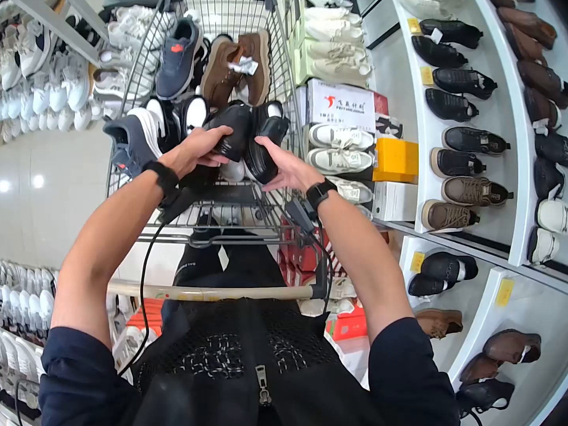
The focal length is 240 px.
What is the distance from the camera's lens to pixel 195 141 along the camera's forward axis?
0.377 meters

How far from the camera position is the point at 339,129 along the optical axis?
90.5cm

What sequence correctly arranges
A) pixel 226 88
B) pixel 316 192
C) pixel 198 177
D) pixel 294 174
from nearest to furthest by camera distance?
pixel 316 192 → pixel 294 174 → pixel 198 177 → pixel 226 88

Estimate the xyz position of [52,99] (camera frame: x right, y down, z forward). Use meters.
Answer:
(-1.016, -0.529, 0.618)

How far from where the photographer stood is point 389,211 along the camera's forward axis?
102.1 centimetres

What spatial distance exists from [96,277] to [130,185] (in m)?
0.134

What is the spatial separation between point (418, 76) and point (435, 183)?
39.5 centimetres

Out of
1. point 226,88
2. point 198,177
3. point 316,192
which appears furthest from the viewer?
point 226,88

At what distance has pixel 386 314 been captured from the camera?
0.912 ft

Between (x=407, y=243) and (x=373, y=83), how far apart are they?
120.9 cm

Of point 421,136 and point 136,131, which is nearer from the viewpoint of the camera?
point 136,131

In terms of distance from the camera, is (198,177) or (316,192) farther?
(198,177)

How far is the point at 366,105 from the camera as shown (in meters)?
1.046

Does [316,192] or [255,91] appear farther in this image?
[255,91]

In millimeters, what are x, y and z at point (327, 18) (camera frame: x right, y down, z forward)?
(245, -888, 845)

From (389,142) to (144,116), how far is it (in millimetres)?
949

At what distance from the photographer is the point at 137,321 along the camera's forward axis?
1.015m

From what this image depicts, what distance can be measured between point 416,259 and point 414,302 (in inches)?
8.33

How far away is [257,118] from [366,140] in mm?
539

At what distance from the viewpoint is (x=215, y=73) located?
0.627 metres

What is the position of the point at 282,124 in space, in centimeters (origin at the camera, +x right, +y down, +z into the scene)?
(0.1, -20.6, 54.0)

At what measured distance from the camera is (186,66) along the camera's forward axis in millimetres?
554

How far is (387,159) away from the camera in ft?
3.264
